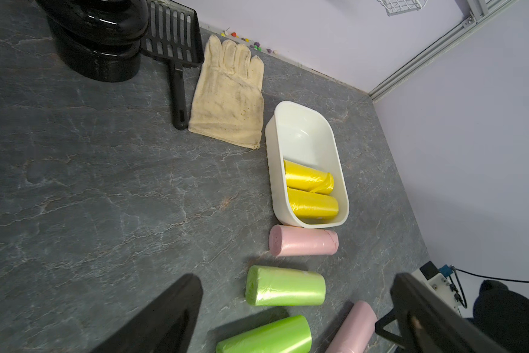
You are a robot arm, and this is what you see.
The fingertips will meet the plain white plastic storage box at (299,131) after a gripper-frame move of 1.8cm right, 6.2cm down and 42.7cm forward.
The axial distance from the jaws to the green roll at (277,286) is 13.2cm.
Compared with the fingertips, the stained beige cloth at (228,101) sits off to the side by 12.6cm left.
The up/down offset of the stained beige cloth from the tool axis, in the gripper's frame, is 1.8cm up.
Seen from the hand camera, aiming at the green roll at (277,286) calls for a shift down.
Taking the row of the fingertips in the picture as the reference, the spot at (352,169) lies above it.
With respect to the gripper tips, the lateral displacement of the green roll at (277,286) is 2.2cm left.
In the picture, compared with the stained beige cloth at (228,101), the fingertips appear lower.
